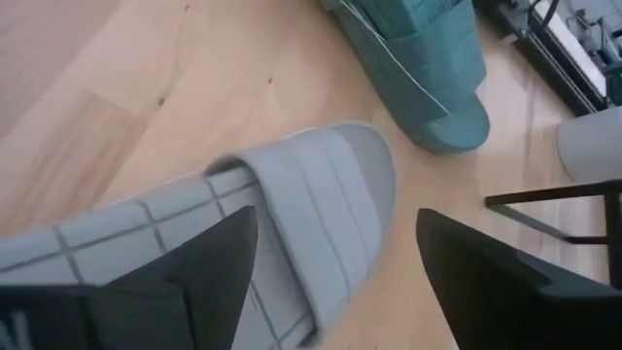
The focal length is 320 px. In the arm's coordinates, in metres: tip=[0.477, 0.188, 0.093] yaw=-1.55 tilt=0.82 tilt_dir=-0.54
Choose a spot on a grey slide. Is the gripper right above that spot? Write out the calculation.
Grey slide: pixel (314, 179)
Going straight down, the gripper lands at: (287, 240)
Offset right in the image ≈ 0.016 m
Offset up in the image ≈ 0.032 m
Image right, in the arm's axes = (cos(yaw), sin(yaw)) = (cos(-1.55), sin(-1.55)) = (0.021, -1.000)
Image up, in the arm's axes = (-sin(yaw), cos(yaw)) = (1.000, 0.021)
Move = offset right × image right + offset up × image up = 0.016 × (0.021, -1.000) + 0.032 × (1.000, 0.021) = (0.032, -0.015) m
Goal = tip + move = (0.477, 0.188) + (0.032, -0.015) = (0.509, 0.173) m
Length of the move = √(0.032² + (-0.015)²) = 0.035 m
Lined up (within 0.02 m)? 0.035 ≥ 0.02, so no
